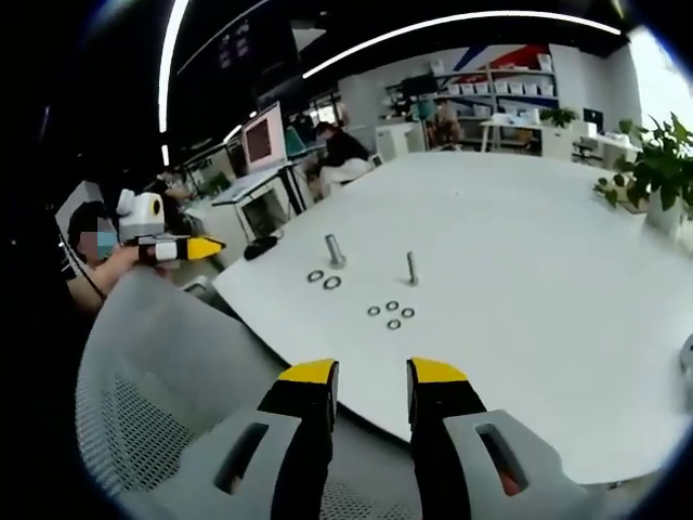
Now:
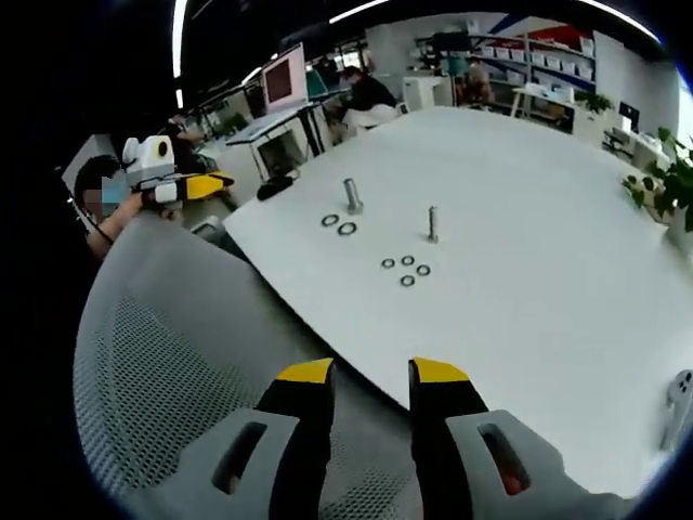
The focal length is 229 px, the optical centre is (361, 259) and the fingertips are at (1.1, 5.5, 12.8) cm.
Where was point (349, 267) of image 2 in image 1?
[336, 318]
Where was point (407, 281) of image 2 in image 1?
[393, 324]
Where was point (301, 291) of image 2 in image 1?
[292, 346]
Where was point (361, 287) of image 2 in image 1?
[349, 335]
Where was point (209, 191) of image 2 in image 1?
[206, 253]
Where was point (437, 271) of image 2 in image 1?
[421, 311]
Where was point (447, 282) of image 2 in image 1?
[432, 318]
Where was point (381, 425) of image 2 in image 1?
[381, 459]
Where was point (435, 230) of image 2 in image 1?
[415, 273]
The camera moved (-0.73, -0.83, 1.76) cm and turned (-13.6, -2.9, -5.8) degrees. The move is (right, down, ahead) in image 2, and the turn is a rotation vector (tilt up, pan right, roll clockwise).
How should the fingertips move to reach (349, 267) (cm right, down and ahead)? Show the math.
Match in image 1: (336, 318)
Lens distortion: small
Without the rotation = (336, 318) rotated by (13.6, 2.9, 5.8) degrees = (345, 260)
Disparity in y = 260 - 267 = -7 px, too small to triangulate
Depth ~ 34.3 cm
Right of the camera = (x - centre x) * depth / focal length = (349 - 361) * 34.3 / 229 = -1.8 cm
Down from the camera = (y - centre y) * depth / focal length = (267 - 259) * 34.3 / 229 = 1.2 cm
From the fingertips = (right, down, depth) - fingertips = (-1.8, 1.2, 34.3) - (1.1, 5.5, 12.8) = (-2.9, -4.3, 21.5) cm
Is that point where the fingertips would close? no
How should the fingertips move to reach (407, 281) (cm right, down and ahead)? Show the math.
Match in image 1: (393, 324)
Lens distortion: small
Without the rotation = (393, 324) rotated by (13.6, 2.9, 5.8) degrees = (400, 272)
Disparity in y = 272 - 281 = -9 px, too small to triangulate
Depth ~ 30.4 cm
Right of the camera = (x - centre x) * depth / focal length = (407 - 361) * 30.4 / 229 = 6.1 cm
Down from the camera = (y - centre y) * depth / focal length = (281 - 259) * 30.4 / 229 = 2.9 cm
From the fingertips = (right, down, depth) - fingertips = (6.1, 2.9, 30.4) - (1.1, 5.5, 12.8) = (5.0, -2.6, 17.6) cm
Is that point where the fingertips would close? no
